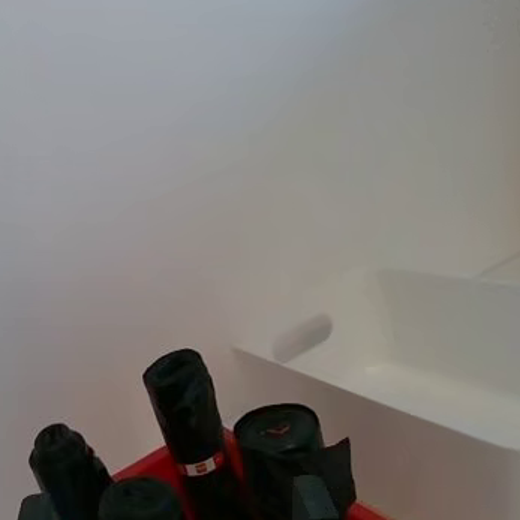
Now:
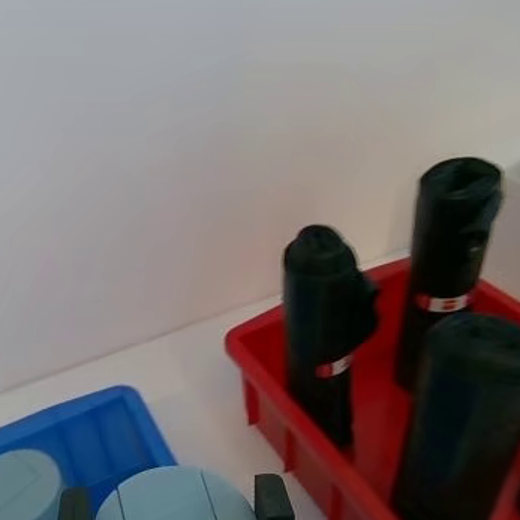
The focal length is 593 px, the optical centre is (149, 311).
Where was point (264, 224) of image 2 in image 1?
[83, 423]
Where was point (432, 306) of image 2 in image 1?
[189, 472]
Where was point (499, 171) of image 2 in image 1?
[200, 357]
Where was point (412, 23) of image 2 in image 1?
[162, 250]
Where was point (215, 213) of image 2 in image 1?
[33, 423]
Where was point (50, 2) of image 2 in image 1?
out of view
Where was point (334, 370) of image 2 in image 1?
out of view
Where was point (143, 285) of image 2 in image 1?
out of view
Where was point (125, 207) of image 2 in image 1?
out of view
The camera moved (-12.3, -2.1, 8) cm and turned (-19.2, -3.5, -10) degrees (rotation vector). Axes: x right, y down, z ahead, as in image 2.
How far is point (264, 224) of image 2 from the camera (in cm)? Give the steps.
Match in image 1: (83, 423)
Lens distortion: small
Corrected for the turn = (83, 423) rotated by (19.2, 3.5, 10) degrees = (119, 213)
Disparity in x = 119 - 264 = -145 px
Pixels from centre = 119 - 149 = -30 px
Depth = (focal length · move right - pixels from centre · move ahead) / disparity = (593 · (-12.3) - (-30) · 8) / (-145) = (-7293.9 - (-240)) / (-145) = -7053.9 / (-145) = 48.6 cm
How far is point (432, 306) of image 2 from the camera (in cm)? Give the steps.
Match in image 1: (189, 472)
Lens distortion: small
Corrected for the turn = (189, 472) rotated by (19.2, 3.5, 10) degrees = (213, 278)
Disparity in x = 213 - 432 = -219 px
Pixels from centre = 213 - 149 = 64 px
Depth = (focal length · move right - pixels from centre · move ahead) / disparity = (593 · (-12.3) - 64 · 8) / (-219) = (-7293.9 - 512) / (-219) = -7805.9 / (-219) = 35.6 cm
